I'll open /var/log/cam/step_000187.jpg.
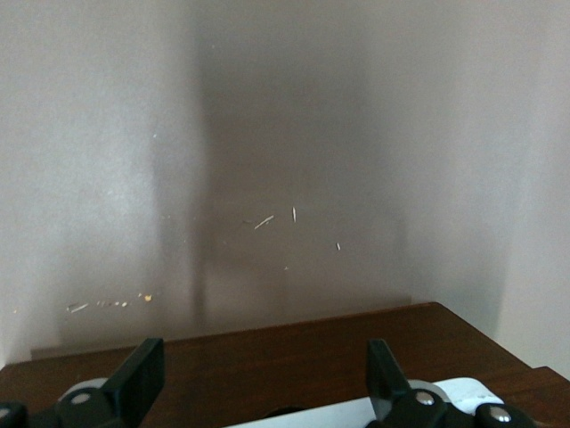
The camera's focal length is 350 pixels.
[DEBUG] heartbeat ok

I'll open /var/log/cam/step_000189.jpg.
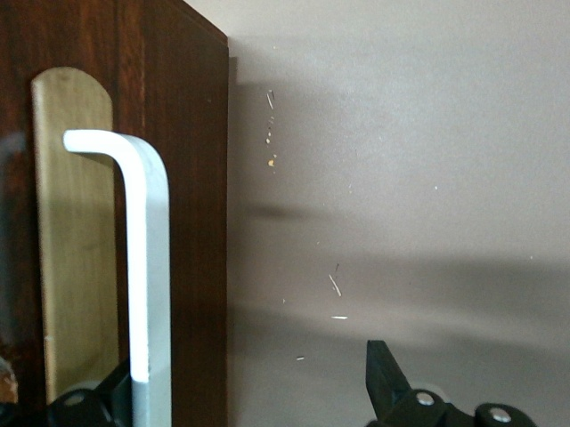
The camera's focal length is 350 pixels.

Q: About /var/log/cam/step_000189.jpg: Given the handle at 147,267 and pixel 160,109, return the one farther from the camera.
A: pixel 160,109
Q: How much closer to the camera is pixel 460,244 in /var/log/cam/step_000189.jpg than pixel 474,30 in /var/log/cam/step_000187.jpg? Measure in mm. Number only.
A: 49
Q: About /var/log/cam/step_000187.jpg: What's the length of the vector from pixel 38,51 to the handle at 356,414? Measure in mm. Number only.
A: 264
